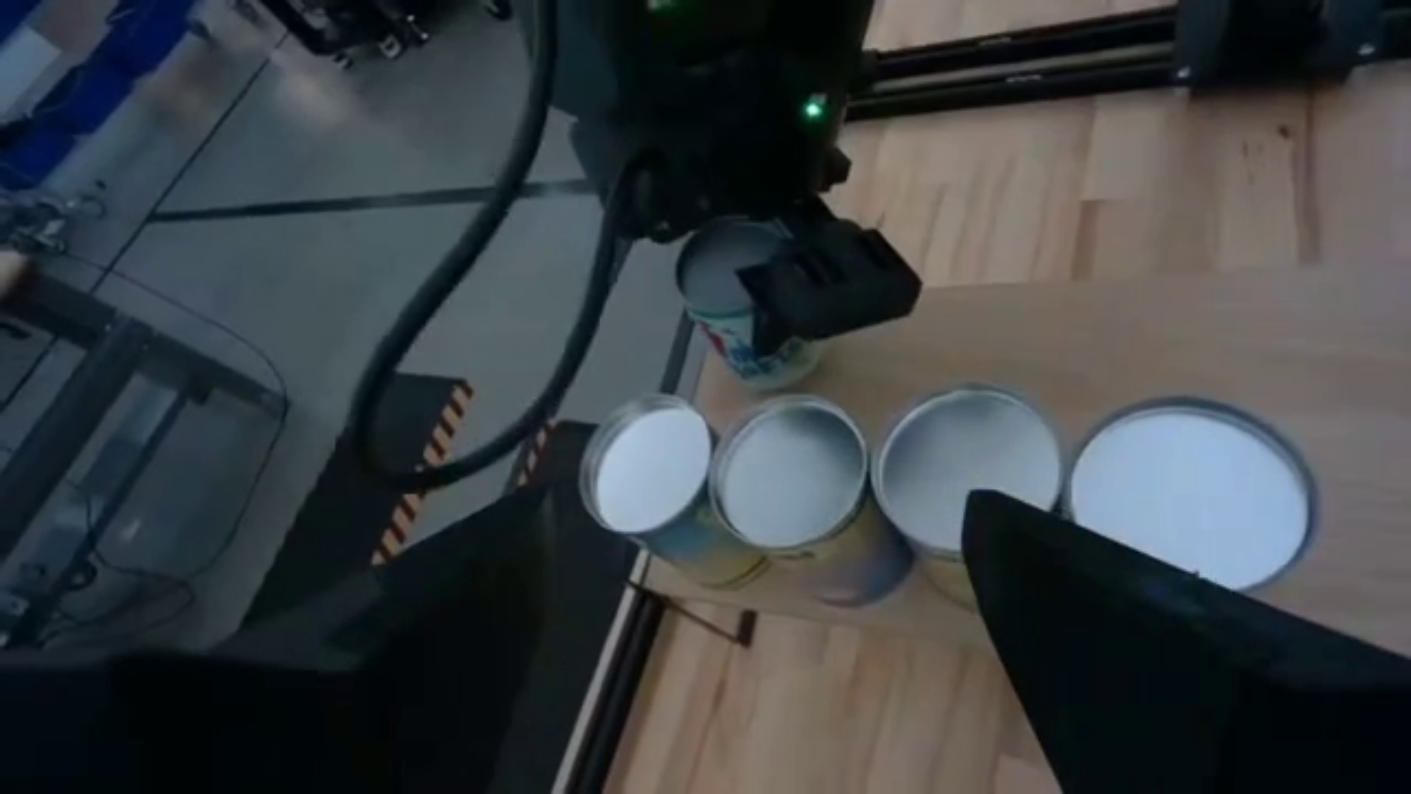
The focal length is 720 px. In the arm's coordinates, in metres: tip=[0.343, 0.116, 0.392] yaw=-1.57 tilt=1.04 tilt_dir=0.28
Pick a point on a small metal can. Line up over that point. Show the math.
Small metal can: pixel (973, 442)
Where the gripper would land: below the picture
Offset right in the picture ≈ 0.027 m
Offset up in the picture ≈ 0.095 m
Picture right, in the arm's axes = (cos(yaw), sin(yaw)) = (cos(-1.57), sin(-1.57)) = (0.001, -1.000)
Picture up, in the arm's axes = (-sin(yaw), cos(yaw)) = (1.000, 0.001)
Move = offset right · picture right + offset up · picture up = 0.027 · (0.001, -1.000) + 0.095 · (1.000, 0.001) = (0.095, -0.027) m
New position = tip + move = (0.343, 0.116) + (0.095, -0.027) = (0.438, 0.089) m
Length of the move = √(0.095² + (-0.027)²) = 0.099 m
Lined up before moving (within 0.02 m)? 0.099 ≥ 0.02, so no
